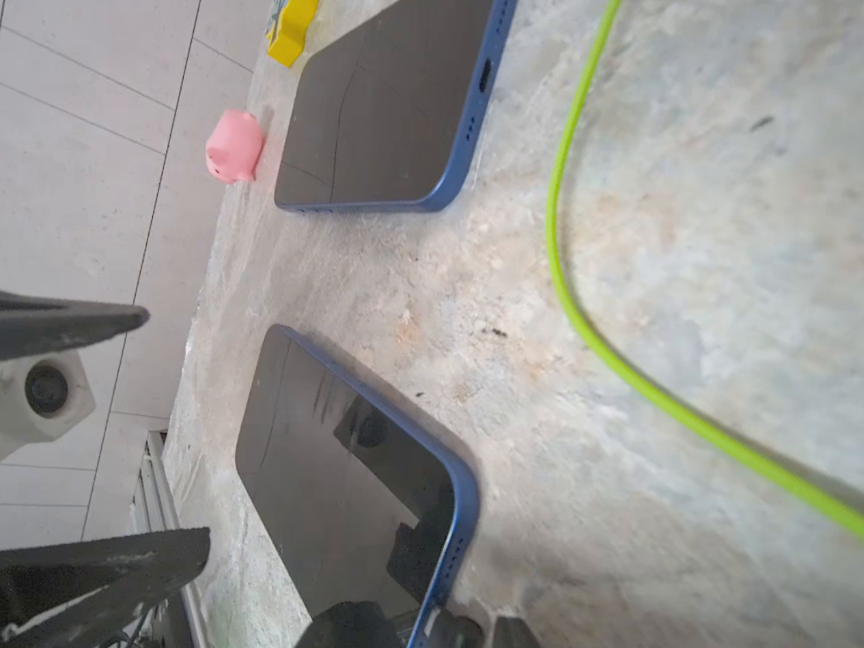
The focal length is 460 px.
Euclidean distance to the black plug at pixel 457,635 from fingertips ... 14 mm.
